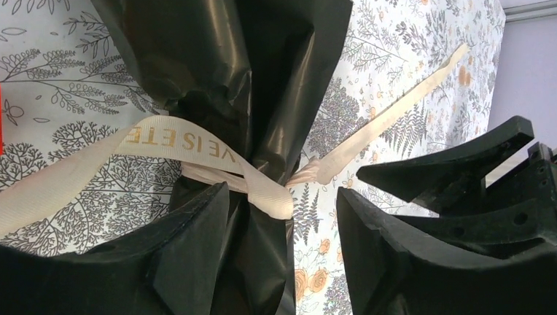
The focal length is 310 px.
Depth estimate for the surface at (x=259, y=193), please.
0.158 metres.
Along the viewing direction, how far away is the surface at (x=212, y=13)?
Roughly 0.126 metres from the viewpoint.
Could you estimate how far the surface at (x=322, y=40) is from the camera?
That's 0.154 metres.
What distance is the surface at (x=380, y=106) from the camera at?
The depth is 0.402 metres.
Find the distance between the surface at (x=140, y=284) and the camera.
0.062 metres.
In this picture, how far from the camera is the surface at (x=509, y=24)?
That's 0.774 metres.
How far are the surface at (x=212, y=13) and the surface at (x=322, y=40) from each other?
The distance is about 0.056 metres.
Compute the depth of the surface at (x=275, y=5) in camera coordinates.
The camera is 0.141 metres from the surface at (x=275, y=5).
